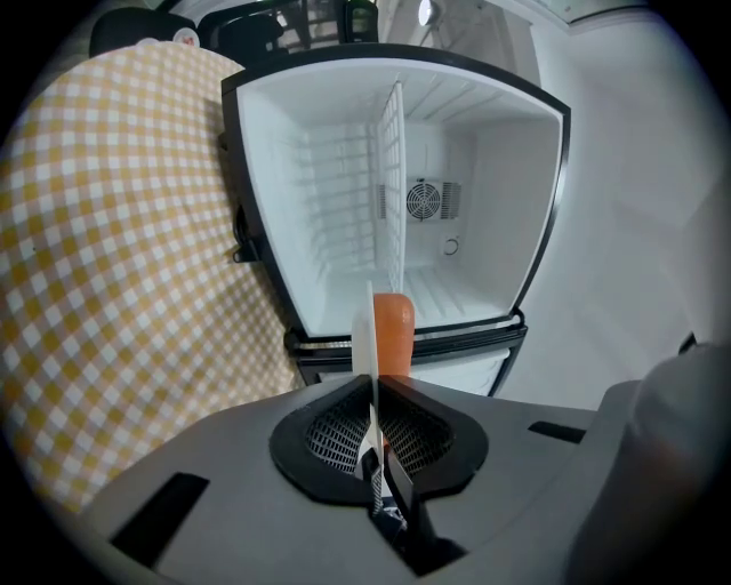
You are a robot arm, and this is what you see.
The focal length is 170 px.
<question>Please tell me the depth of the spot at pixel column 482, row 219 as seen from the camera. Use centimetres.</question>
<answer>34.5 centimetres</answer>
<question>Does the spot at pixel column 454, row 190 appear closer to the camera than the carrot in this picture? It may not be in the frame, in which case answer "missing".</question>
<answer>nope</answer>
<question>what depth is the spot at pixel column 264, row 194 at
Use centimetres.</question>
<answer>17.1 centimetres</answer>
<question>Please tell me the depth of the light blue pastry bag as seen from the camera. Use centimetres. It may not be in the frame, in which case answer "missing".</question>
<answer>missing</answer>
